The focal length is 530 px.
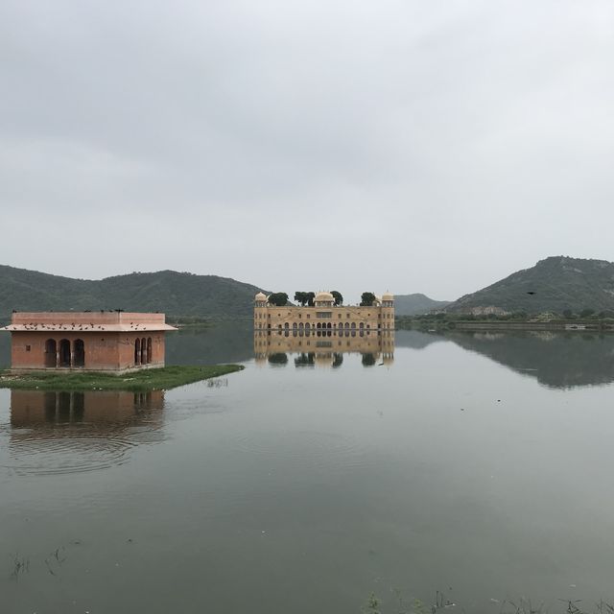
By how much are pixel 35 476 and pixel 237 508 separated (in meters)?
5.68

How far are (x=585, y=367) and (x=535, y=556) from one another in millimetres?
36978

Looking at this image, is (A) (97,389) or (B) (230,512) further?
(A) (97,389)

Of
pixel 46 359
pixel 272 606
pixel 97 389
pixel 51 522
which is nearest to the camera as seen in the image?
pixel 272 606

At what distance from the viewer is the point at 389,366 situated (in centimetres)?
4428

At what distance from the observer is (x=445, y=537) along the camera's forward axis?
10.5 meters

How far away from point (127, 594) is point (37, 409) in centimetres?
1609

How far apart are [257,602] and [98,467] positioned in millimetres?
7724

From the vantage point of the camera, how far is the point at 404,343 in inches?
2936

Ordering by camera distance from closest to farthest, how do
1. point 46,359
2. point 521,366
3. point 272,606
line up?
1. point 272,606
2. point 46,359
3. point 521,366

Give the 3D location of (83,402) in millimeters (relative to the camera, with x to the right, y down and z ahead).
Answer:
(-9863, 4221, 23609)

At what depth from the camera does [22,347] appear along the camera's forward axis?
105ft

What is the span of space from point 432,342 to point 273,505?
222 feet

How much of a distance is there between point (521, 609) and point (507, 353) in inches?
2043

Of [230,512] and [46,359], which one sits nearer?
[230,512]

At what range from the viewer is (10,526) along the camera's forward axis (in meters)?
10.7

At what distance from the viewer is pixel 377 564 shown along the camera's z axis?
9.41m

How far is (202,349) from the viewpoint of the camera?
6094cm

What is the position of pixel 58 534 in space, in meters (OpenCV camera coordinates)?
(-4.83, 4.42, 10.36)

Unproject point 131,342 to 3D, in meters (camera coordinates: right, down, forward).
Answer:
(-10.73, 2.15, 32.72)

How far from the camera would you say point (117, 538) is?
33.5 ft

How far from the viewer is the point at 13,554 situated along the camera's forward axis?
9.61m

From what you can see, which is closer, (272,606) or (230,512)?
(272,606)
